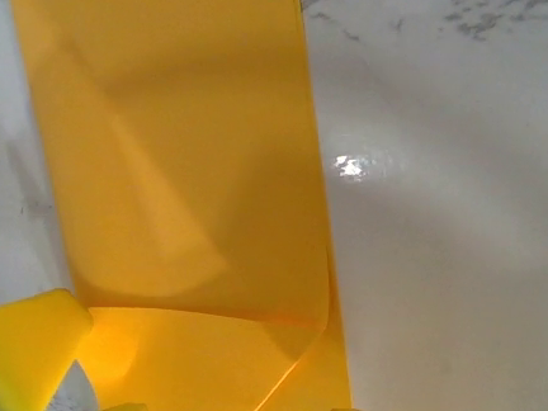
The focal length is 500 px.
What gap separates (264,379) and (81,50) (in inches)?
3.80

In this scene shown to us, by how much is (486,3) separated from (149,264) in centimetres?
9.6

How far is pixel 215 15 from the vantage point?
4.00 inches

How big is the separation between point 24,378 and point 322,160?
89 millimetres

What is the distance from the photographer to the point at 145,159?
0.12 meters

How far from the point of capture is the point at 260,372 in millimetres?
110

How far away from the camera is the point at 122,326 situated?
143 millimetres

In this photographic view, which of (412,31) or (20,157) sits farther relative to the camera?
(20,157)

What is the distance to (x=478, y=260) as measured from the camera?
7.9 cm

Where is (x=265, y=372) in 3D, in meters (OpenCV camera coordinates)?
(-0.002, 0.037, 0.110)

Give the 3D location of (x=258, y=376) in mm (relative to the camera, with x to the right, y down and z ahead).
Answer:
(-4, 39, 111)

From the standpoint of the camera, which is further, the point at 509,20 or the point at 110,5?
the point at 110,5

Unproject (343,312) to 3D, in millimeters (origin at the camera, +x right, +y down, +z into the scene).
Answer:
(13, 21, 96)

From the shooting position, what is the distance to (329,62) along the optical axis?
0.09 metres

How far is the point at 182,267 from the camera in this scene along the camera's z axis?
0.12m

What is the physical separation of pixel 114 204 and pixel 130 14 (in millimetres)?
49

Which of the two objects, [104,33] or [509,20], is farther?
[104,33]

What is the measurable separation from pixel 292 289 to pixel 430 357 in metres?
0.03

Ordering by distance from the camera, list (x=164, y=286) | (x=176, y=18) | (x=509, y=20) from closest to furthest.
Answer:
1. (x=509, y=20)
2. (x=176, y=18)
3. (x=164, y=286)

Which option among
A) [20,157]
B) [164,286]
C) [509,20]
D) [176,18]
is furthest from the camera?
[20,157]

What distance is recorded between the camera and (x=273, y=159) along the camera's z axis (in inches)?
3.91

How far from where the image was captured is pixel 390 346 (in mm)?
91

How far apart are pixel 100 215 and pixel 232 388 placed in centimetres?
6.2
